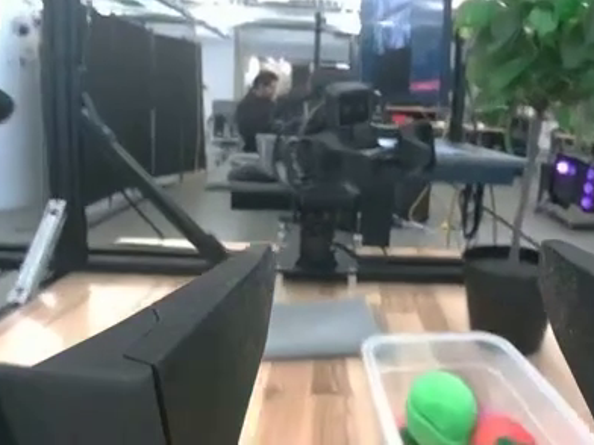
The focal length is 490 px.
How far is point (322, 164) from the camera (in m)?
0.532
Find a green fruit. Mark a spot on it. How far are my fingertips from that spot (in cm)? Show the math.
Where the fingertips would meet: at (408, 259), depth ≈ 10.9 cm
Green fruit: at (441, 401), depth ≈ 33.3 cm
Ahead = object depth − fingertip depth = 33.3 − 10.9 = 22.4 cm
Right of the fingertips ≈ 4.4 cm
Down from the fingertips ≈ 13.6 cm
Distance = √(ahead² + right² + down²) = √(22.4² + 4.4² + 13.6²) = 26.6 cm
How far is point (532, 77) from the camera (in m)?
0.469
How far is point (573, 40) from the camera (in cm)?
44.4
